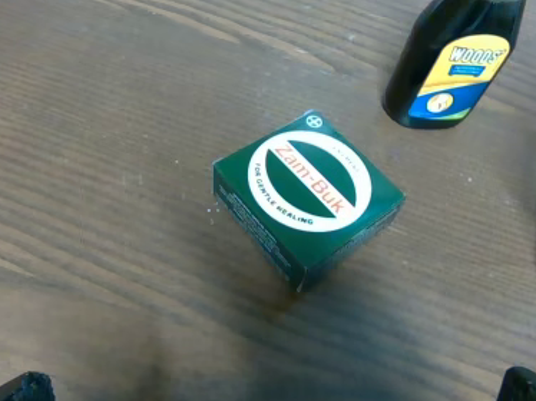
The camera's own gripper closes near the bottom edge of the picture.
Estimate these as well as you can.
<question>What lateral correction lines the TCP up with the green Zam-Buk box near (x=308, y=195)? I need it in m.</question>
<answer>0.020 meters right</answer>
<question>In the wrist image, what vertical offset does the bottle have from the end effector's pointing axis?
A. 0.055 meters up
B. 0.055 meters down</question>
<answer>A</answer>
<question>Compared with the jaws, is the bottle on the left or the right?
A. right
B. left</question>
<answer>A</answer>
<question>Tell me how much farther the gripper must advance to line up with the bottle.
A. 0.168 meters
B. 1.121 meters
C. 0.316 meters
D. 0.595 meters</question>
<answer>A</answer>
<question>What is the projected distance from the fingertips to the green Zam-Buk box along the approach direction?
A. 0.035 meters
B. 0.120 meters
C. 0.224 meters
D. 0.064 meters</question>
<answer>B</answer>
